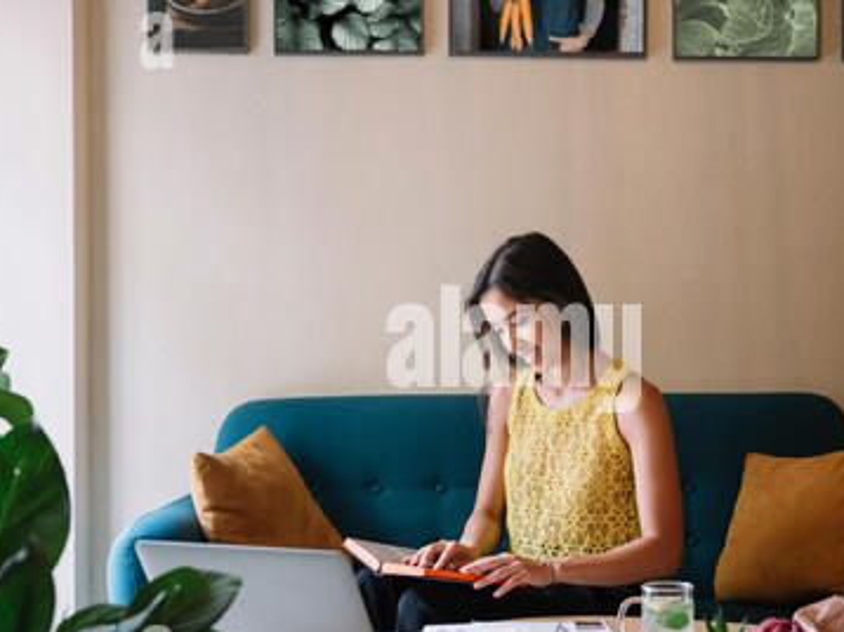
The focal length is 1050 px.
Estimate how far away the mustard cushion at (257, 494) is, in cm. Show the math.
Endpoints: (200, 527), (335, 528)
True span ≈ 30.5 cm
Span in the image = sqrt((335 - 200)^2 + (528 - 527)^2) = 135 px
Depth = focal length * true span / span in the image = 1050 * 30.5 / 135 = 237.2 cm
